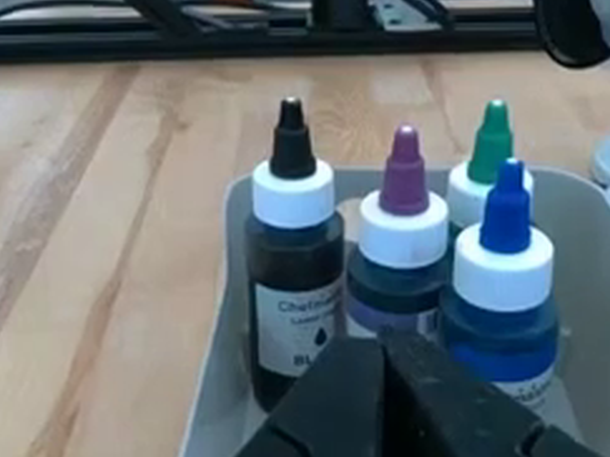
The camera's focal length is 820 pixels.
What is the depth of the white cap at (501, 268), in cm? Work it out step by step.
Real span ≈ 2.6 cm
Endpoints: (455, 264), (550, 273)
Span in the image = sqrt((550 - 455)^2 + (273 - 264)^2) = 95 px
Depth = focal length * real span / span in the image = 820 * 2.6 / 95 = 22.4 cm
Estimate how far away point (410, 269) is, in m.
0.245
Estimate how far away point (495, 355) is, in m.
0.229
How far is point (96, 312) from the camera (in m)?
0.375
